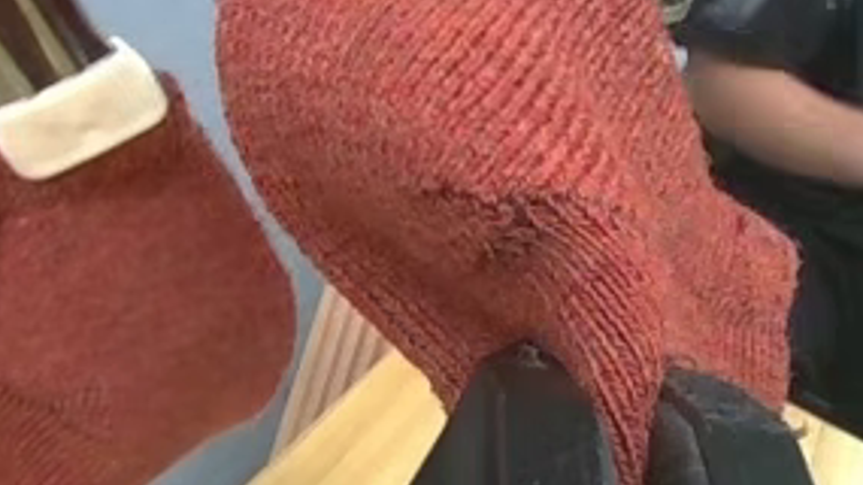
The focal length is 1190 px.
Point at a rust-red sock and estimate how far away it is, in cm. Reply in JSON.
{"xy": [455, 101], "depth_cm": 8.8}
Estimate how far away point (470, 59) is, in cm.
8.9
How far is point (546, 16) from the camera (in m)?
0.09
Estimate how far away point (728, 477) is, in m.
0.07
